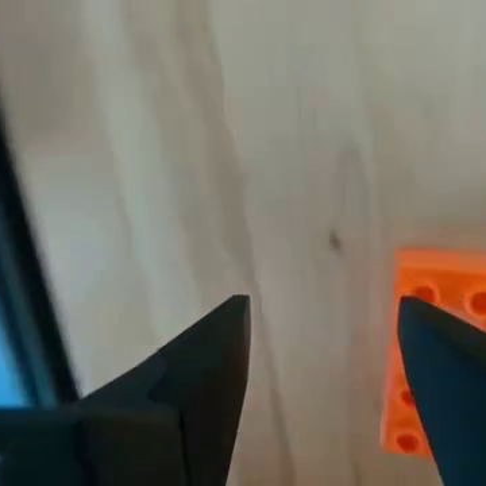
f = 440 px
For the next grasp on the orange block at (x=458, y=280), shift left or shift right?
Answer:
Right
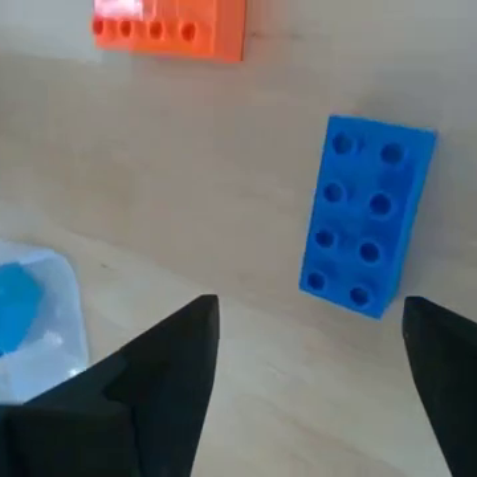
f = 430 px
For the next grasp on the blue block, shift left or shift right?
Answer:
Right
